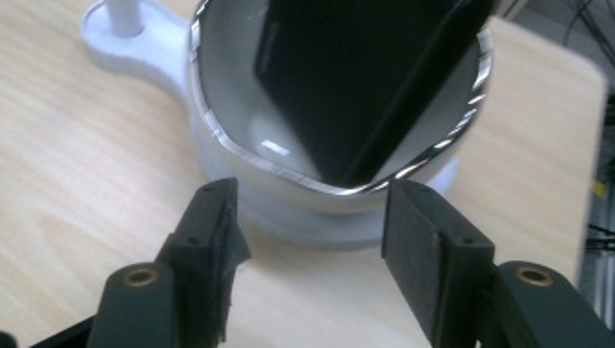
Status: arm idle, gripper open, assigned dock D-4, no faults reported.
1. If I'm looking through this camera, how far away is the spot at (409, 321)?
About 209 millimetres
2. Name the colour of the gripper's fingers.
Dark grey or black
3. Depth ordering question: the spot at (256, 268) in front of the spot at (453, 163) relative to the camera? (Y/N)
Y
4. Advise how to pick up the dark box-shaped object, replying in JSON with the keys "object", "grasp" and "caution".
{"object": "dark box-shaped object", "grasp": "close the jaws on two opposite sides of its raised upper part and lift straight up", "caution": "avoid knocking the rim of the container it rests in"}
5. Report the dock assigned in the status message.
D-4
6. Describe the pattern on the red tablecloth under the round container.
There's no red tablecloth; it's a pale wood-grain surface.
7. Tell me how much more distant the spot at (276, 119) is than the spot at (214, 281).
About 147 millimetres
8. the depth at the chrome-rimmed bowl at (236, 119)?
About 215 millimetres
